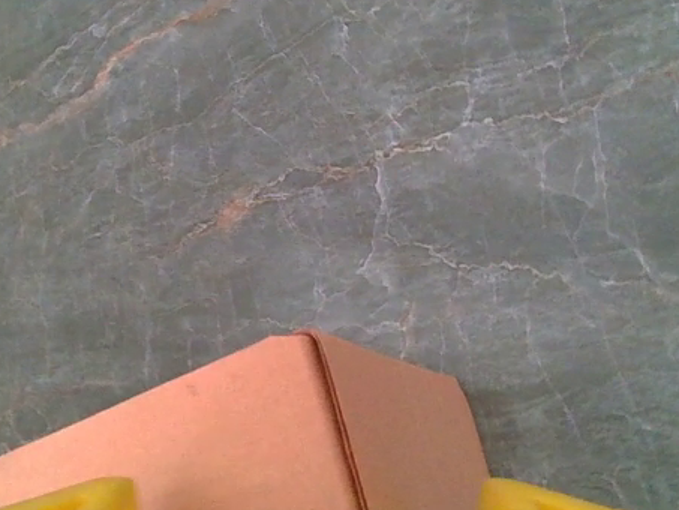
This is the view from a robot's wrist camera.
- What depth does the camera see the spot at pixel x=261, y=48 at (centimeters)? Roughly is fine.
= 25
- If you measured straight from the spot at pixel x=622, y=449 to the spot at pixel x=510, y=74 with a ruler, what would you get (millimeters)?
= 122
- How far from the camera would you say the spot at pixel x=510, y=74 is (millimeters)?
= 201
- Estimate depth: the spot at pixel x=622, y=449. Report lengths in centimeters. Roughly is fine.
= 16
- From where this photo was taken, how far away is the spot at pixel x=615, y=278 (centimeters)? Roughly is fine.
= 17
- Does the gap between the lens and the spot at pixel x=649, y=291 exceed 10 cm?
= yes
